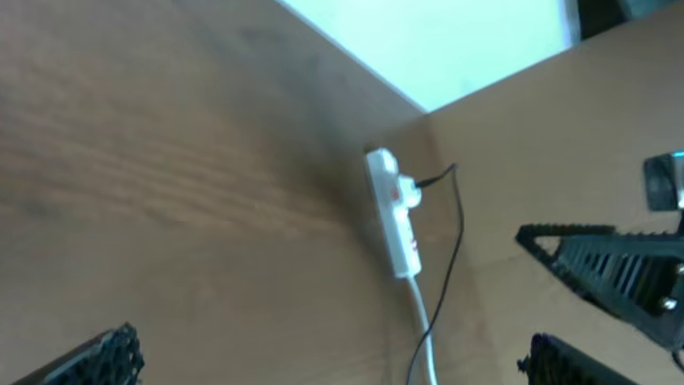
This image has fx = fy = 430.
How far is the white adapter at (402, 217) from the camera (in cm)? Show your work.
Actual size ~ 20.5 cm
Edge pixels: (386, 150), (417, 273)
Size in pixels = sqrt((417 - 386)**2 + (273 - 150)**2) = 127 px
Depth = focal length * actual size / size in pixels = 430 * 20.5 / 127 = 69.4 cm
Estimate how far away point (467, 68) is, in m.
0.958
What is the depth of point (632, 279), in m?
0.247
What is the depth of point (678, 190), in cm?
28.6
